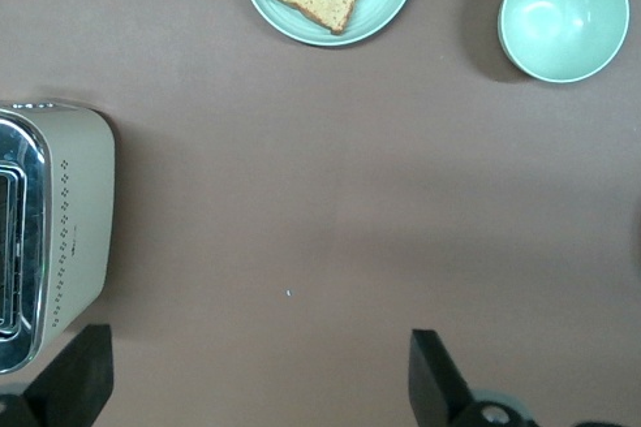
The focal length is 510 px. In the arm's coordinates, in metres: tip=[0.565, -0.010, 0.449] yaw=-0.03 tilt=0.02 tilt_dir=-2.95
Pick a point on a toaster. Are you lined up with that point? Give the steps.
Toaster: pixel (26, 167)
Where the gripper would land: (294, 182)
Error right in the image ~ -0.229 m
Error up in the image ~ 0.041 m
Image right, in the arm's axes = (cos(yaw), sin(yaw)) = (cos(-0.03), sin(-0.03)) = (1.000, -0.030)
Image up, in the arm's axes = (-sin(yaw), cos(yaw)) = (0.030, 1.000)
Move = error right * image right + error up * image up = -0.229 * (1.000, -0.030) + 0.041 * (0.030, 1.000) = (-0.228, 0.048) m
New position = tip + move = (0.565, -0.010) + (-0.228, 0.048) = (0.337, 0.038) m
Length of the move = sqrt((-0.228)**2 + 0.048**2) = 0.233 m
Lined up (within 0.02 m)? 0.233 >= 0.02, so no
